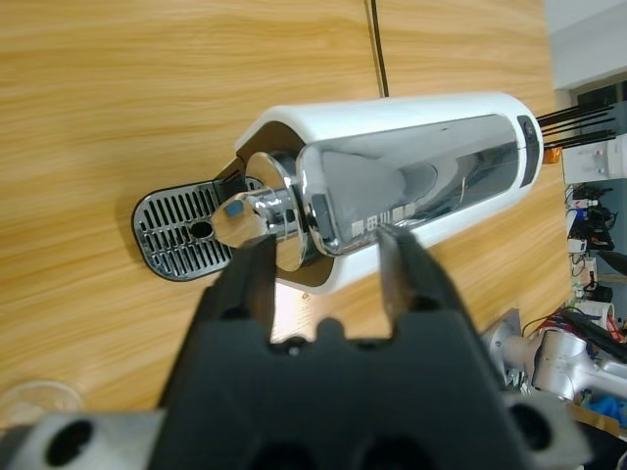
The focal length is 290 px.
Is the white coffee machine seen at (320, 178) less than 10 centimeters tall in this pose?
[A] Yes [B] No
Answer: B
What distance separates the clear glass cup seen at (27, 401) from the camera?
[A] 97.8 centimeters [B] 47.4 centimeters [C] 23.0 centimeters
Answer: C
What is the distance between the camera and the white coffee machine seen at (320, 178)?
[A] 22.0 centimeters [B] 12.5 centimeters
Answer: B
